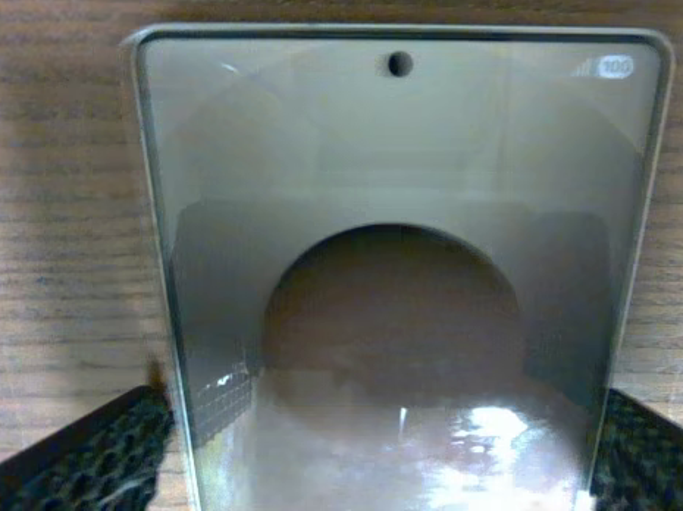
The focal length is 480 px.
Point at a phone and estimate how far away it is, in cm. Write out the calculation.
Pixel: (401, 168)
Endpoints: (162, 267), (633, 267)
Span in the image = 633 − 162 = 471 px
Actual span ≈ 8.6 cm
Depth = focal length × actual span / span in the image = 480 × 8.6 / 471 = 8.8 cm
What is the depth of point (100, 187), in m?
0.081
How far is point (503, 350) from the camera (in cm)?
9.2
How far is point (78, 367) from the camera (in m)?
0.093
